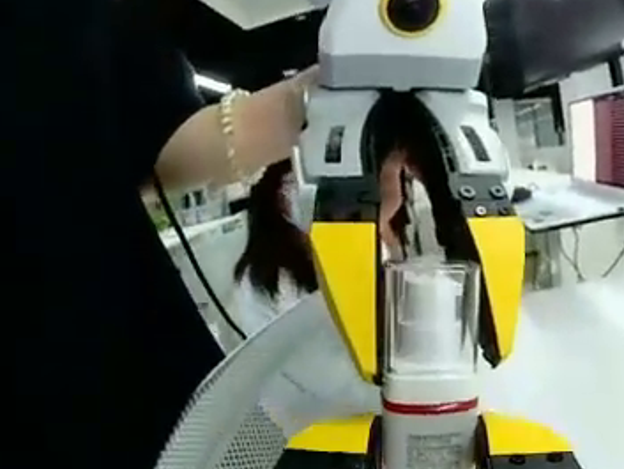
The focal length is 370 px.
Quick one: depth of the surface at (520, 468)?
About 64 millimeters
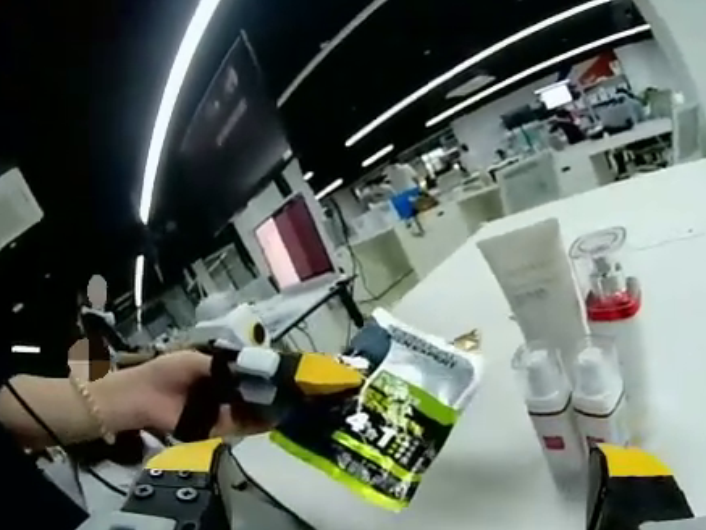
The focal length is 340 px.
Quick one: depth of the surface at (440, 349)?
About 269 millimeters
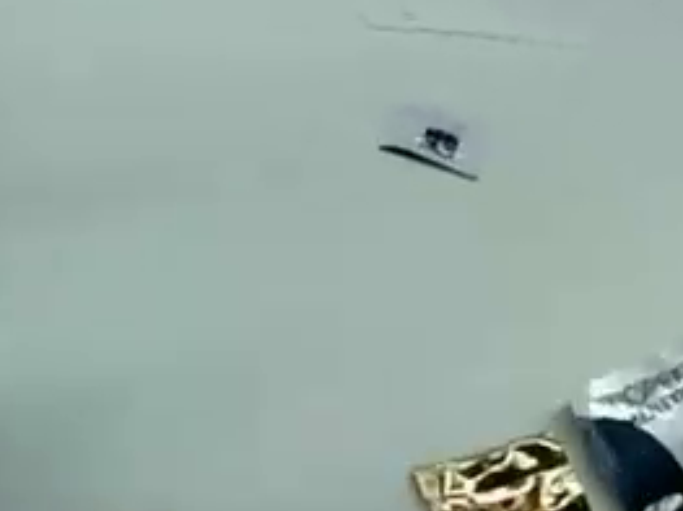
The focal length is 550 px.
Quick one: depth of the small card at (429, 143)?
About 327 millimeters
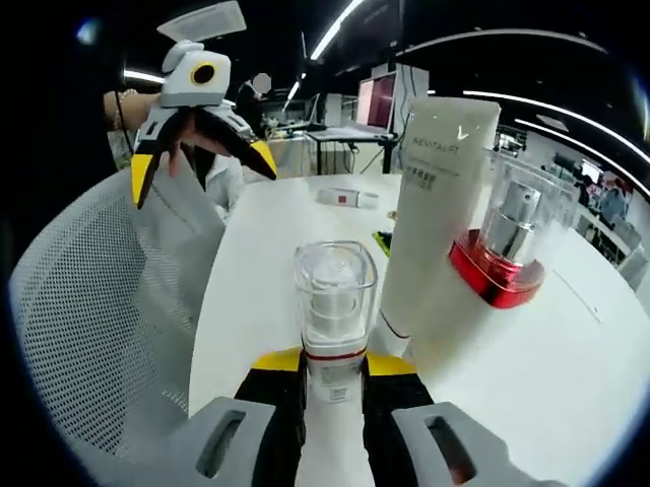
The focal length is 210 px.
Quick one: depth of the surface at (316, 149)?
About 1726 millimeters
